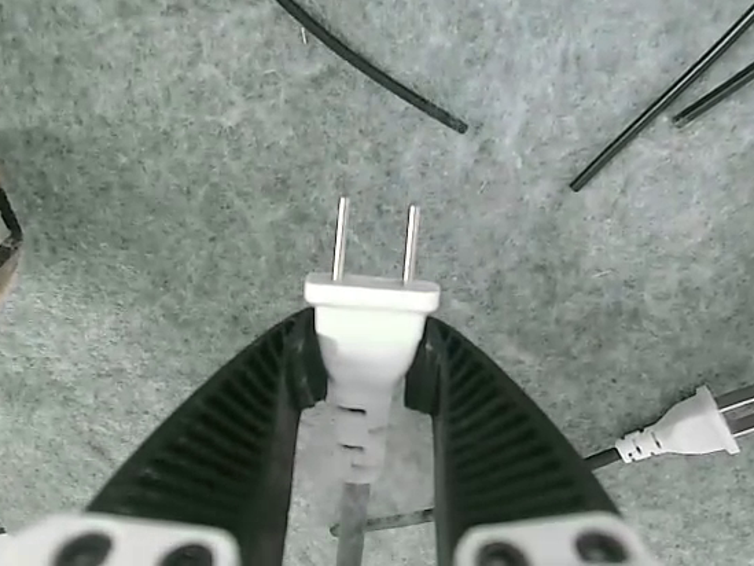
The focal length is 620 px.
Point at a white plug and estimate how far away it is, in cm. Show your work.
Location: (368, 318)
Opposite edges: (314, 320), (414, 355)
Span in pixels = sqrt((414 - 314)^2 + (355 - 320)^2) = 106 px
True span: about 2.1 cm
Depth = focal length * true span / span in pixels = 620 * 2.1 / 106 = 12.3 cm
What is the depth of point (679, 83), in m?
0.171
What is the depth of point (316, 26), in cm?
17.5
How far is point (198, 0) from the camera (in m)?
0.177
